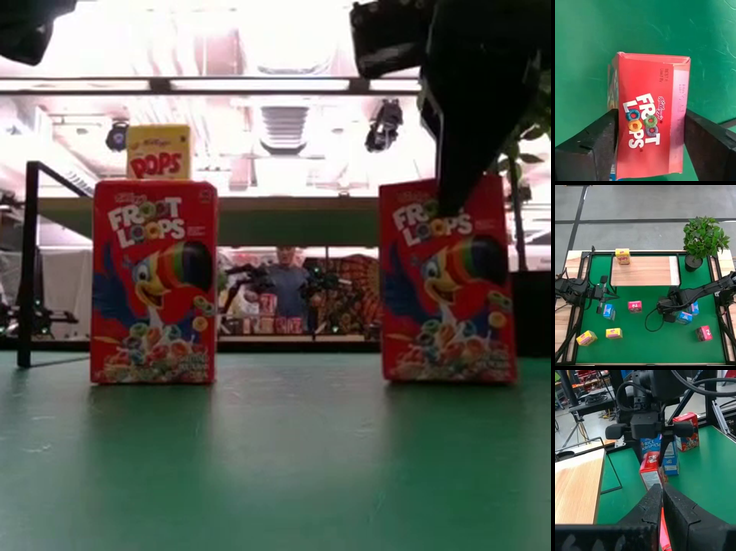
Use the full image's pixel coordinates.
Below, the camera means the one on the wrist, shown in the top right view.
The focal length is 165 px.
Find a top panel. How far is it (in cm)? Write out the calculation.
Pixel: (649, 86)
Edges: (618, 115), (684, 115)
Size in pixels = 684 - 618 = 66 px
Physical size ~ 3.8 cm
Distance from the camera = focal length * physical size / size in pixels = 165 * 3.8 / 66 = 9.5 cm
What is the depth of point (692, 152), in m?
0.089
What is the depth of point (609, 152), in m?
0.081
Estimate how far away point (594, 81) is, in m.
0.203
